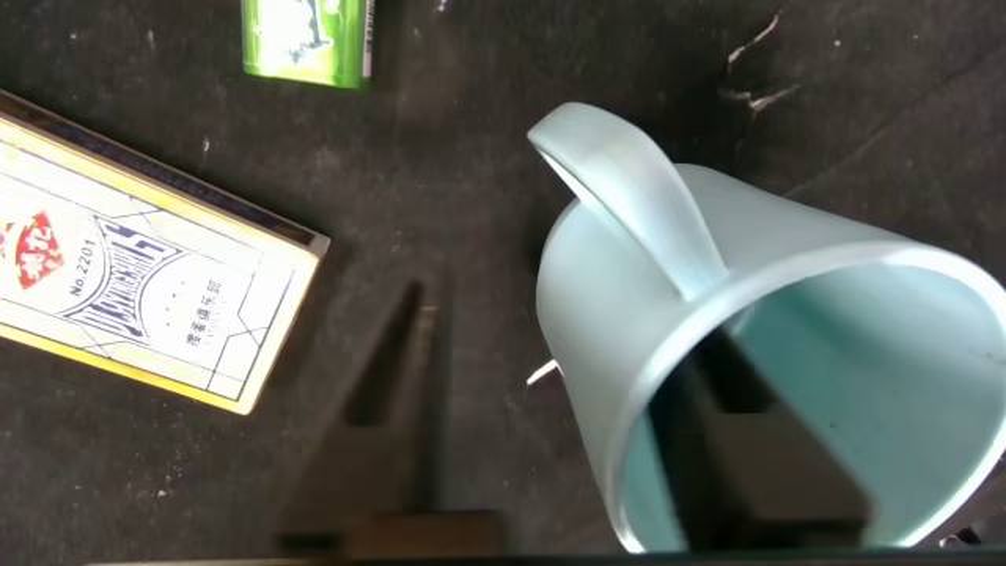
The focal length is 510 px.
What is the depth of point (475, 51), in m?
0.139
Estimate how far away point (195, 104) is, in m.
0.138
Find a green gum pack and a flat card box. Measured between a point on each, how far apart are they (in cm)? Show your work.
Green gum pack: at (310, 40), depth ~ 12.0 cm
Flat card box: at (126, 260), depth ~ 13.7 cm
Offset across the image ~ 7.6 cm
Depth offset = 13.7 - 12.0 = 1.7 cm
Distance = sqrt(offset across the image**2 + depth offset**2) = sqrt(7.6**2 + 1.7**2) = 7.8 cm
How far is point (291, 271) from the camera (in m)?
0.144
